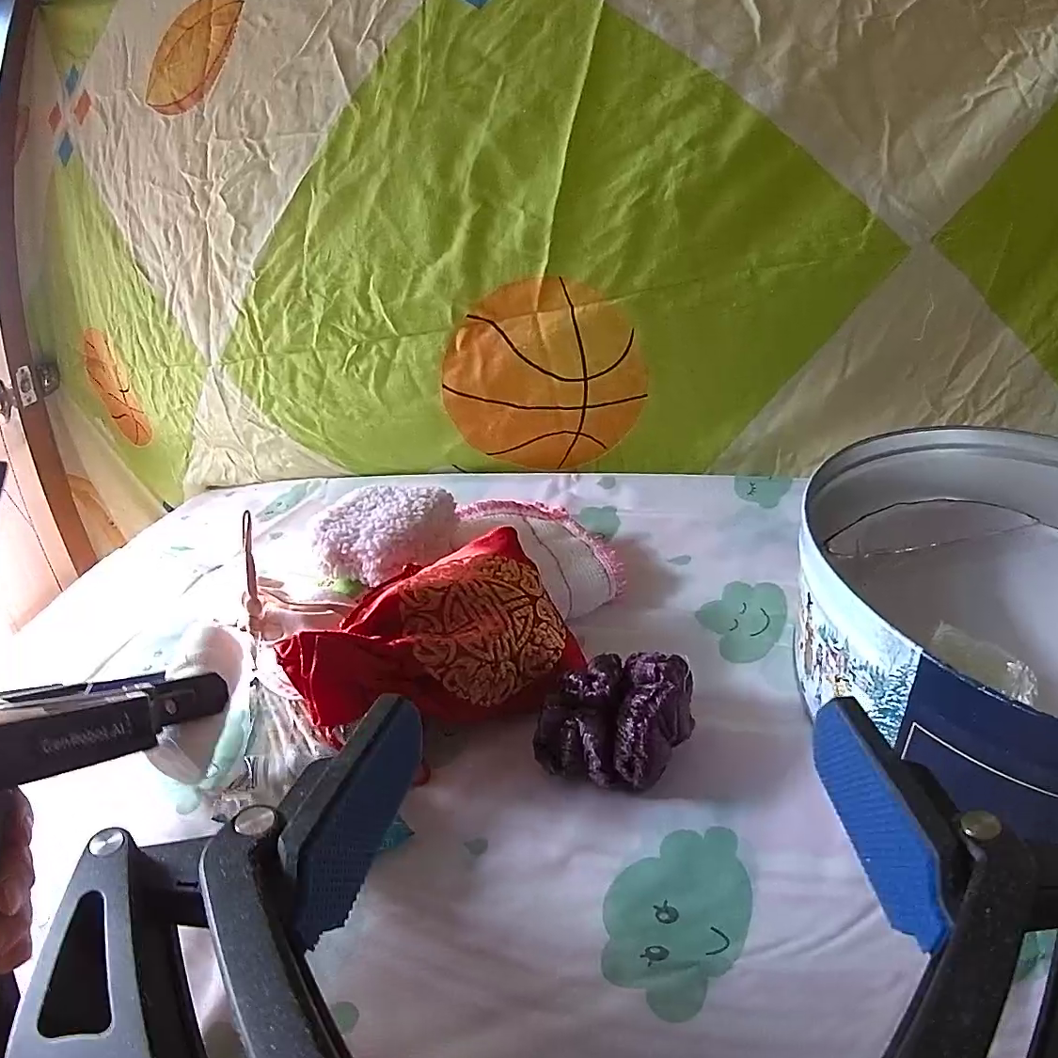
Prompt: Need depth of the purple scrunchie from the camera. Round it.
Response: 19 cm

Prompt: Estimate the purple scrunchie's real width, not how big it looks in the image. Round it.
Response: 5 cm

